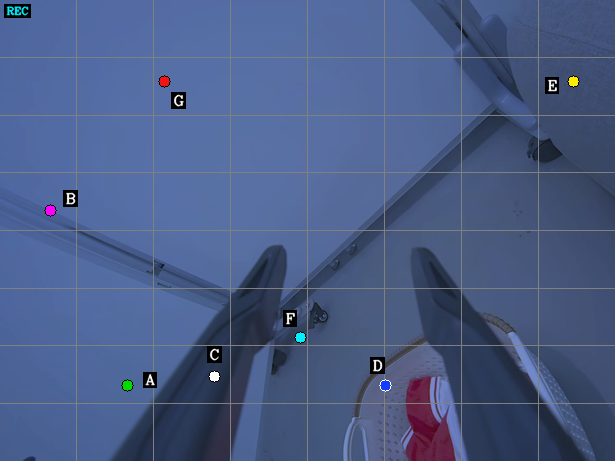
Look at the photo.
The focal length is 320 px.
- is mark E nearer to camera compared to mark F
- yep
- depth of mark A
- The depth is 717 millimeters.
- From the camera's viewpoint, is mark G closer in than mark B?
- yep
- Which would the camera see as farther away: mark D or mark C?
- Mark D, it's more distant.
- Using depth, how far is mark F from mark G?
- approx 818 millimeters
